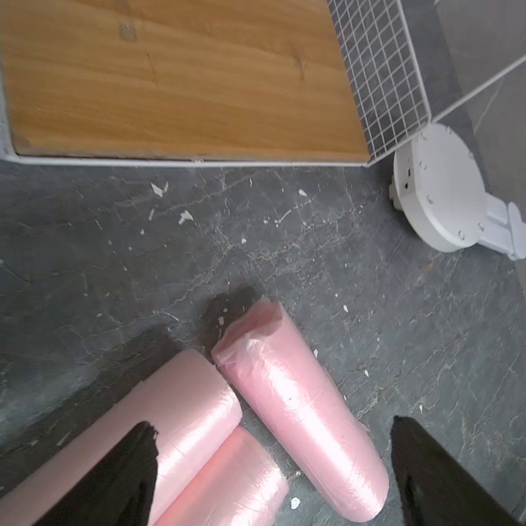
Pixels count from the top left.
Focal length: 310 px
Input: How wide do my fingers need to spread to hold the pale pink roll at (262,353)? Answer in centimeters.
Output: 4.8
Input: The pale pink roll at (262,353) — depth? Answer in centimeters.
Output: 18.3
